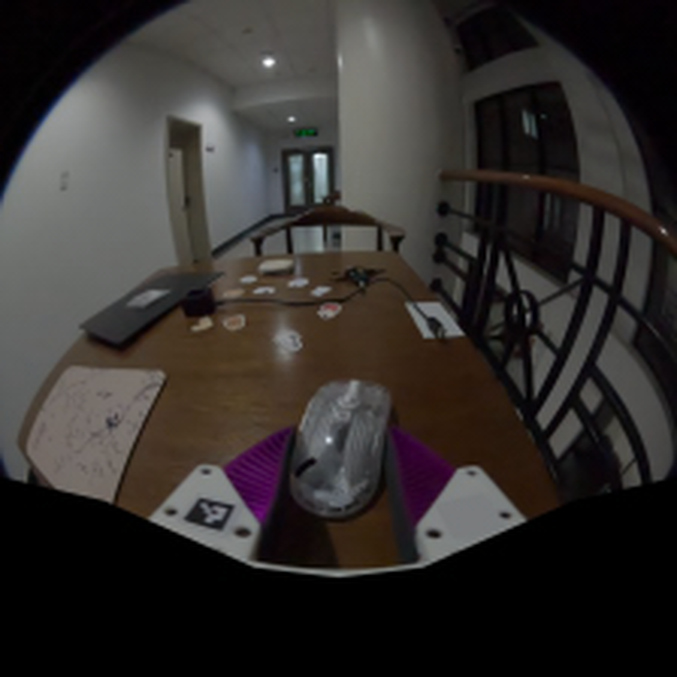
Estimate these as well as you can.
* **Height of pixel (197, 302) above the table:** 2.1 centimetres.
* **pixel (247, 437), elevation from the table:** 0.0 centimetres.
